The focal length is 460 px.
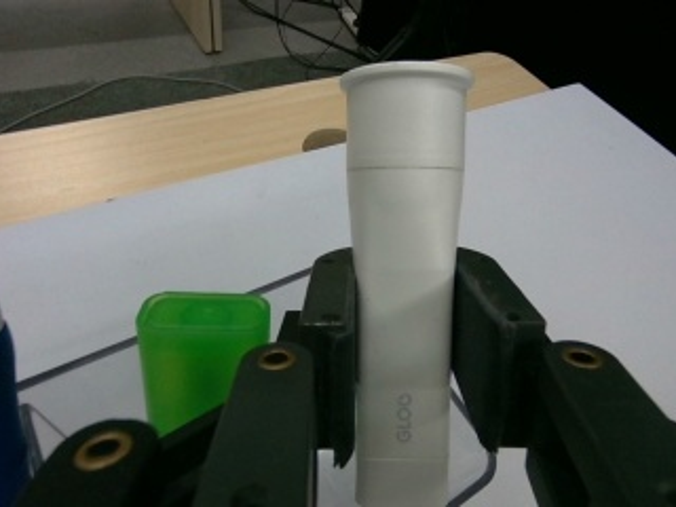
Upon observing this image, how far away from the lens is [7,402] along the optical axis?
0.079 m

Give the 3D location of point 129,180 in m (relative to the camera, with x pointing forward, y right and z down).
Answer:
(0.286, -0.126, -0.044)

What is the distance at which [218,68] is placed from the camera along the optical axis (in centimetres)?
148.2

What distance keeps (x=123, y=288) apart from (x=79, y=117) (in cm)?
124.8

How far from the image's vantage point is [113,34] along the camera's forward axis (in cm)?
151.1

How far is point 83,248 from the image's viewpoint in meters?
0.227

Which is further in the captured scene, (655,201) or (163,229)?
(655,201)

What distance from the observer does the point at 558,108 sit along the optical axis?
37.2 cm

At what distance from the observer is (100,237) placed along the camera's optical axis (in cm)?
23.2

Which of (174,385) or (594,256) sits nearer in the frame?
(174,385)

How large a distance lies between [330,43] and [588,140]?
4.856 ft

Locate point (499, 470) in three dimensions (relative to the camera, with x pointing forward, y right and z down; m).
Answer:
(0.188, 0.068, 0.091)

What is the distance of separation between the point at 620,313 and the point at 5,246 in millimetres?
317

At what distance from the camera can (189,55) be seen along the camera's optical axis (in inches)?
59.08

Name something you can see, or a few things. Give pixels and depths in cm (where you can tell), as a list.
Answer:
- green-capped marker [201, 353]: 9.0 cm
- clear plastic holder [476, 478]
- upright white tube [408, 265]

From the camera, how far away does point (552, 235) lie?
0.279 metres

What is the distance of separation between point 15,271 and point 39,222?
0.030 m
